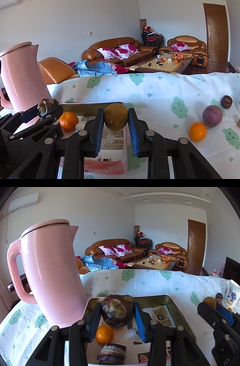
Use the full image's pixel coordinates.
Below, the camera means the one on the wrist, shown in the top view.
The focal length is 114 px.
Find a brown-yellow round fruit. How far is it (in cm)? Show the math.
Pixel: (116, 117)
Endpoints: (116, 102), (116, 131)
Span in pixels = 131 - 102 = 29 px
Actual span ≈ 3.0 cm
Depth = focal length · actual span / span in pixels = 114 · 3.0 / 29 = 11.8 cm
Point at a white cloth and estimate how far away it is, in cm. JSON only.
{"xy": [160, 88], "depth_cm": 29.3}
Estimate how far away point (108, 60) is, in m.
2.185
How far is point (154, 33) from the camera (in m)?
3.626
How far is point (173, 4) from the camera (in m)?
2.988
